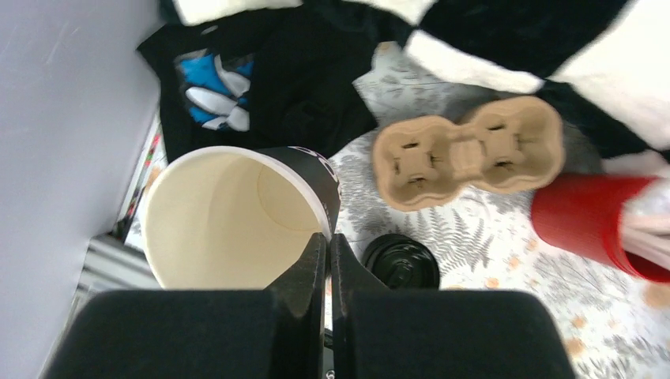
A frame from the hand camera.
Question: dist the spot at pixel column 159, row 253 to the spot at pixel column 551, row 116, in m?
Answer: 0.408

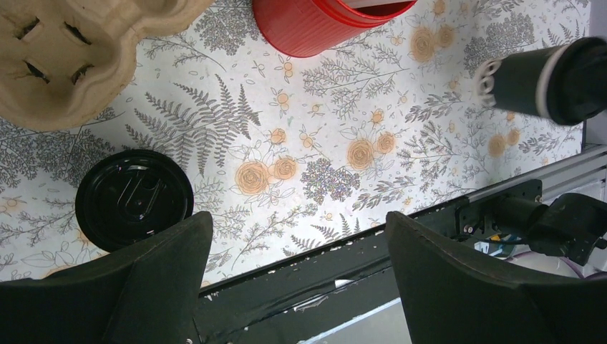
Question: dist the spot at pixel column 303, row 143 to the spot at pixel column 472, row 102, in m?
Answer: 0.283

